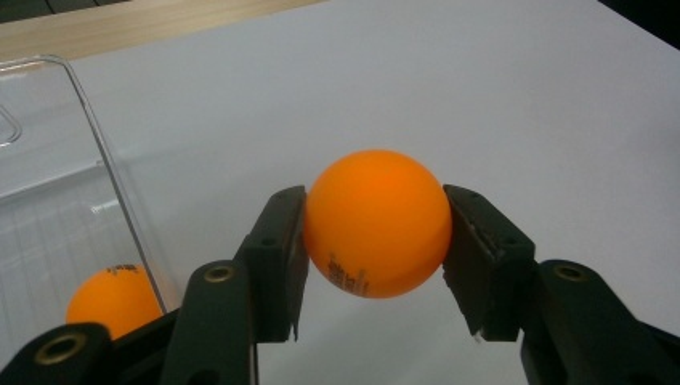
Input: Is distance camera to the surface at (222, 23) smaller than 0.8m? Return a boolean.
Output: true
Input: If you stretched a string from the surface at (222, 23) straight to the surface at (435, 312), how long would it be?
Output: 0.326m or so.
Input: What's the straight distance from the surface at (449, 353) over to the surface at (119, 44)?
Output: About 0.361m apart.
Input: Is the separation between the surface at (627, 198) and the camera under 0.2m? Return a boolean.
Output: false
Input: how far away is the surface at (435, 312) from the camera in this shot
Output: Estimated at 0.202m.
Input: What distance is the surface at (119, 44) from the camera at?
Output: It's roughly 0.310m from the lens.
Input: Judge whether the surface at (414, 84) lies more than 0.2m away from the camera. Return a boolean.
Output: true
